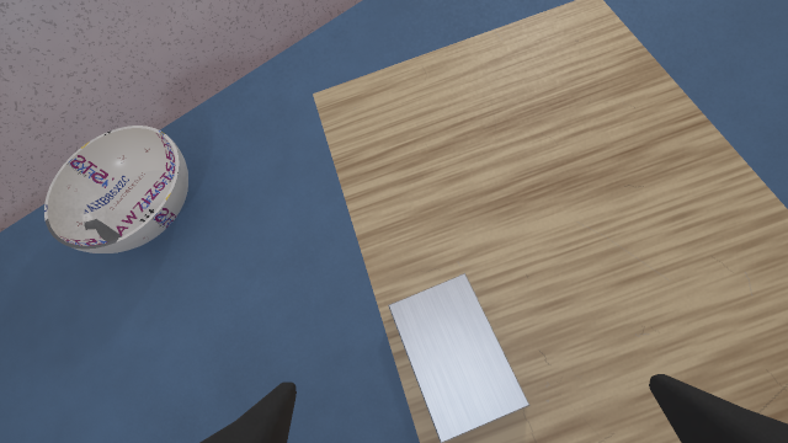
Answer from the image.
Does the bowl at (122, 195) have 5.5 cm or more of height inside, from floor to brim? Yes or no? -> no
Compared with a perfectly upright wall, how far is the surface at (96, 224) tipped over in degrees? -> 48 deg
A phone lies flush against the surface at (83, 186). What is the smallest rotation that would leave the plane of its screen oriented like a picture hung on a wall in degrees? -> 28 deg
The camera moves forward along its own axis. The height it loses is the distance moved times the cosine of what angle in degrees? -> 27 deg
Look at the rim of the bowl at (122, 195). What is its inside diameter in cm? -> 10.1 cm
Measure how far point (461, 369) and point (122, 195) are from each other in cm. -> 30.4 cm
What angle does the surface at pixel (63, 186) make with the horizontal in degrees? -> 82 deg
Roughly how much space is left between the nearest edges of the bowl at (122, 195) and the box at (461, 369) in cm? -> 17.2 cm
